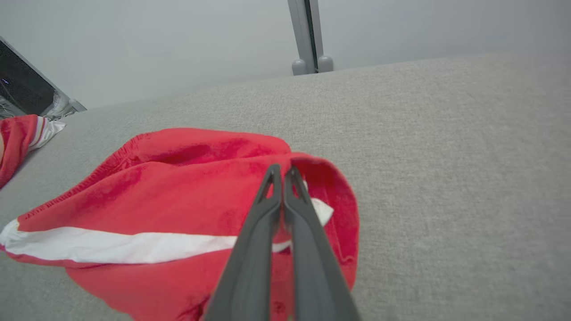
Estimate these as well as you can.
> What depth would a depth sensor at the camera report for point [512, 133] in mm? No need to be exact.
177
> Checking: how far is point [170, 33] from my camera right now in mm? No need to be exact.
579
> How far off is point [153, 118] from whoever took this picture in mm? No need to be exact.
338
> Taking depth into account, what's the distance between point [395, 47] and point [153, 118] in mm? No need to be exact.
537
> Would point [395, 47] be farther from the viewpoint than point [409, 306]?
Yes
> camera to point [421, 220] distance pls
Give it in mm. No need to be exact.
151
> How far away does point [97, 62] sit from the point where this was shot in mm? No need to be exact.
696
